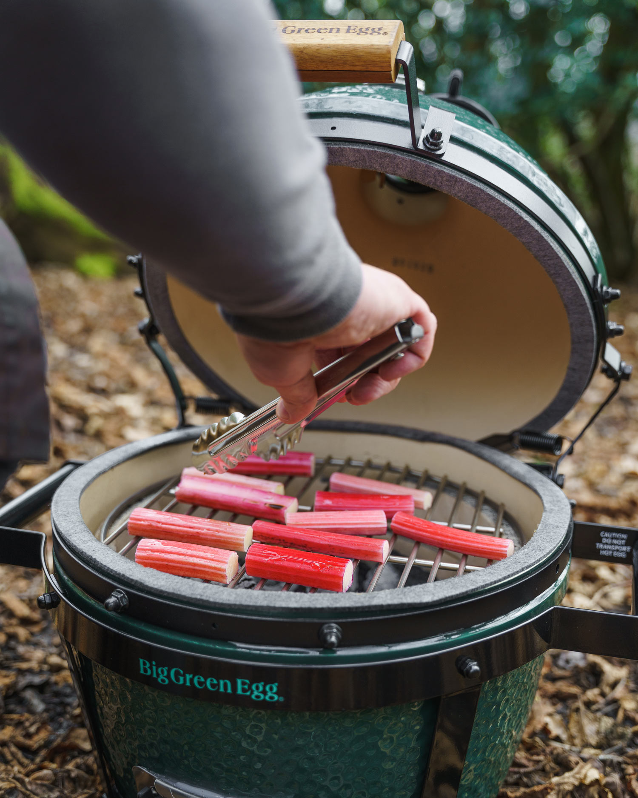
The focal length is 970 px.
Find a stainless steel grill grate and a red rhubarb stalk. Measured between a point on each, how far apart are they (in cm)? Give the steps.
Stainless steel grill grate: pixel (367, 574), depth ≈ 68.5 cm
Red rhubarb stalk: pixel (321, 542), depth ≈ 58.0 cm
Difference in the image plane ≈ 5.0 cm
Depth difference = 68.5 - 58.0 = 10.5 cm
Distance = sqrt(difference in the image plane^2 + depth difference^2) = sqrt(5.0^2 + 10.5^2) = 11.6 cm
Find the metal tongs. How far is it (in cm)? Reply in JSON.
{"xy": [286, 435], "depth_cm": 56.3}
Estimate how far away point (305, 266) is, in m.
0.41
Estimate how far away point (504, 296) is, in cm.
68.3
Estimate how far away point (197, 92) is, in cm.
38.5
